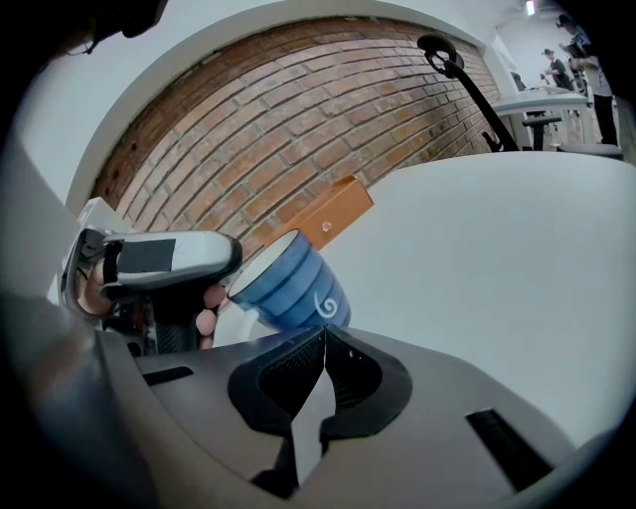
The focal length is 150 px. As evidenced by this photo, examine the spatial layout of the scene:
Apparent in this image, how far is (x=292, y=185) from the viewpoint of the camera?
0.389 metres

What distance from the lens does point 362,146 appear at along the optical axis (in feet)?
1.324

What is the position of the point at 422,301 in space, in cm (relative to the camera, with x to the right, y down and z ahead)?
(8.0, 4.0, 10.4)

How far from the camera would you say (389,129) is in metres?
0.406

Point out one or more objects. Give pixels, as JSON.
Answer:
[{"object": "cup", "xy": [293, 283]}]

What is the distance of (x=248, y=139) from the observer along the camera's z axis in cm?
32.2

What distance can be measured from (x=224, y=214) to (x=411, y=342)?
462 millimetres

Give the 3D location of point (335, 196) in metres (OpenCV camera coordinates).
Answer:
(0.024, -0.112, 0.288)

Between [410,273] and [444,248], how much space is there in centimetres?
4.4

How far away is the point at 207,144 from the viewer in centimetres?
29.2

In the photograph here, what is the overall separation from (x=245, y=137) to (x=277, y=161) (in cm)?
11.3

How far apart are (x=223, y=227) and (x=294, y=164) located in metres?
0.263

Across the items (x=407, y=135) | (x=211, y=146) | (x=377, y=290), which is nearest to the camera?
(x=377, y=290)

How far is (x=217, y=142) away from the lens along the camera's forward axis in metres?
0.299

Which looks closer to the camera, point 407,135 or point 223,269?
point 223,269

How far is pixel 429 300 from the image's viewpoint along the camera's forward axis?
0.333 feet

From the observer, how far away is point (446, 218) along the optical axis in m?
0.149

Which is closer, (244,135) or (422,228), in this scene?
(422,228)
